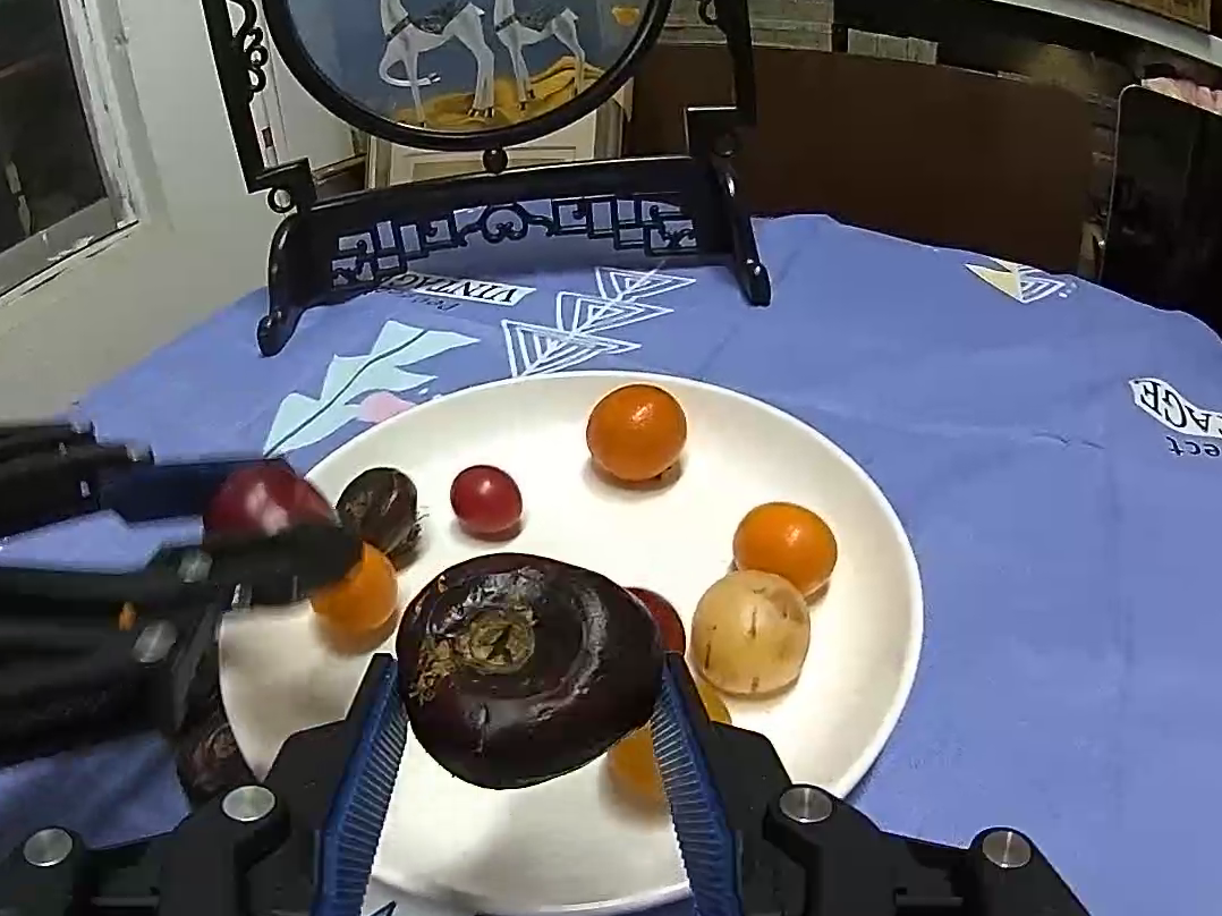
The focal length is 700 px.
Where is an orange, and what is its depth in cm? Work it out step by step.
Position in the image: (636, 426)
Edges: (586, 433), (686, 433)
Span in the image = 686 - 586 = 100 px
Actual span ≈ 4.4 cm
Depth = focal length * actual span / span in the image = 700 * 4.4 / 100 = 30.8 cm
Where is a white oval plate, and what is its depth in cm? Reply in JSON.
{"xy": [560, 846], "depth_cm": 18.9}
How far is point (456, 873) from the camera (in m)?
0.172
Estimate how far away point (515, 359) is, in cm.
44.3
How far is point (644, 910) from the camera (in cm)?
17.6
